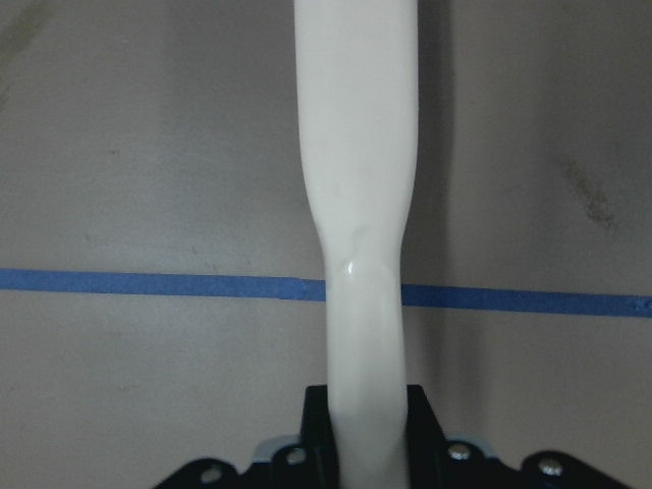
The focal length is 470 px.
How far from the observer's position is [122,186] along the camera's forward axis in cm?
20.5

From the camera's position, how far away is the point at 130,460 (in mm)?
223

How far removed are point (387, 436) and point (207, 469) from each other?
0.166 ft

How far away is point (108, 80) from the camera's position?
0.654 feet

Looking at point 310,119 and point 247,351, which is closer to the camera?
point 310,119

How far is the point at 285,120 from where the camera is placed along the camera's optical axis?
200mm

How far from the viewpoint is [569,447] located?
0.218m

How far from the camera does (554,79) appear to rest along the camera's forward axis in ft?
0.642

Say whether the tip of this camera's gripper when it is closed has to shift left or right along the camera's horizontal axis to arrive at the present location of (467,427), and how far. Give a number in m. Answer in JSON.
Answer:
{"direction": "right", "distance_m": 0.052}

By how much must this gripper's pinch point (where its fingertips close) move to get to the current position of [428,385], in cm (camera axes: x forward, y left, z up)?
(5.5, -3.4, -0.6)

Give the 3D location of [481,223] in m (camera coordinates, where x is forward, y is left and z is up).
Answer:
(0.204, -0.066, 0.010)

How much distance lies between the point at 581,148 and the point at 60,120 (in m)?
0.222

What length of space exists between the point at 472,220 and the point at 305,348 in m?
0.093

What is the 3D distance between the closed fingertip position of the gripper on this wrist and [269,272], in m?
0.077

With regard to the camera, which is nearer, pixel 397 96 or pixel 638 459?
pixel 397 96

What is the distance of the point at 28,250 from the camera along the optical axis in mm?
210

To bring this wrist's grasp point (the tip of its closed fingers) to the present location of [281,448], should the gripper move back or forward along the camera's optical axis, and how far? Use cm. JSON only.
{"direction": "back", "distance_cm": 4.5}

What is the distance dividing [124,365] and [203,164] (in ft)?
0.325

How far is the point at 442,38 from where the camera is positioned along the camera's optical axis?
194 mm

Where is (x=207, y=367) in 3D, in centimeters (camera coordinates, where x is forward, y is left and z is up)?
(21.6, 5.5, -5.5)

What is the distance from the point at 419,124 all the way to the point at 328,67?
71 mm

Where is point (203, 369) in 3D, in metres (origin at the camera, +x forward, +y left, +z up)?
(0.216, 0.057, -0.056)

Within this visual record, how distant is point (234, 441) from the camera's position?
0.724 ft

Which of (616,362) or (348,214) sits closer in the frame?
(348,214)
